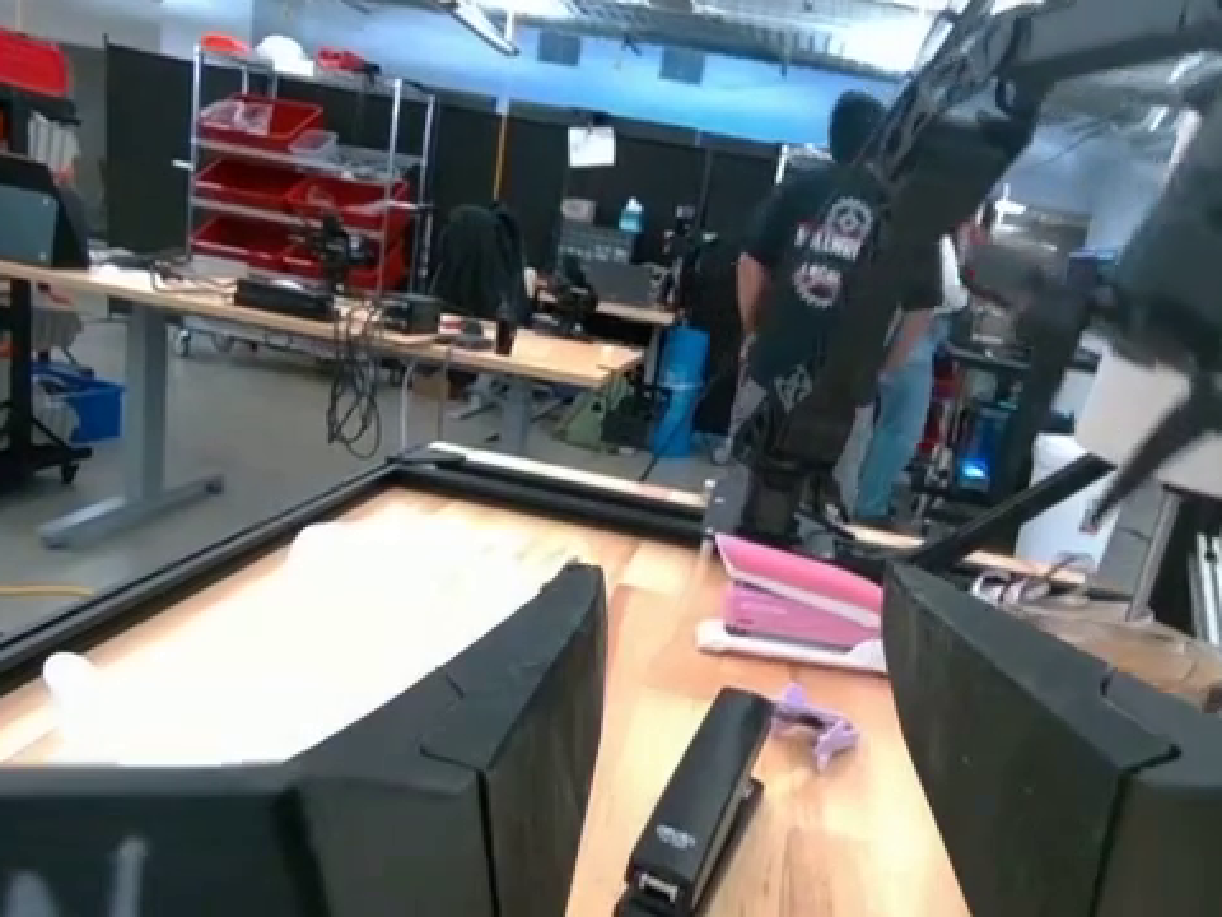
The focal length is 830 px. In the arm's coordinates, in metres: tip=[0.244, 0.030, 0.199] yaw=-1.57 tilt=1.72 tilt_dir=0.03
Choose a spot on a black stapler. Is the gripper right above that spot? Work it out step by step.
Black stapler: at (711, 793)
Where the gripper would land: below the image
Offset right in the image ≈ 0.036 m
Offset up in the image ≈ 0.218 m
Image right, in the arm's axes = (cos(yaw), sin(yaw)) = (cos(-1.57), sin(-1.57)) = (0.001, -1.000)
Image up, in the arm's axes = (-sin(yaw), cos(yaw)) = (1.000, 0.001)
Move = offset right × image right + offset up × image up = 0.036 × (0.001, -1.000) + 0.218 × (1.000, 0.001) = (0.218, -0.036) m
Goal = tip + move = (0.244, 0.030) + (0.218, -0.036) = (0.462, -0.006) m
Length of the move = √(0.218² + (-0.036)²) = 0.221 m
Lined up (within 0.02 m)? 0.221 ≥ 0.02, so no
